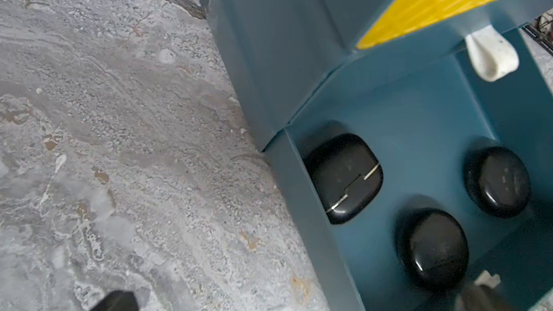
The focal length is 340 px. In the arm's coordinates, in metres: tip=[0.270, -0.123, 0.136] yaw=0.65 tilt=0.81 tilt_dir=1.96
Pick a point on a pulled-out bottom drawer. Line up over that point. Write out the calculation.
Pulled-out bottom drawer: pixel (426, 121)
Going straight down, the gripper lands at: (245, 256)
Offset right in the picture ~ 0.138 m
Offset up in the picture ~ 0.090 m
Picture right, in the arm's axes = (cos(yaw), sin(yaw)) = (cos(0.65), sin(0.65)) = (0.796, 0.605)
Picture up, in the arm's axes = (-sin(yaw), cos(yaw)) = (-0.605, 0.796)
Move = offset right * picture right + offset up * picture up = 0.138 * (0.796, 0.605) + 0.090 * (-0.605, 0.796) = (0.055, 0.155) m
New position = tip + move = (0.270, -0.123) + (0.055, 0.155) = (0.325, 0.032) m
Length of the move = sqrt(0.055**2 + 0.155**2) = 0.164 m
Lined up to begin with (within 0.02 m)? 0.164 >= 0.02, so no
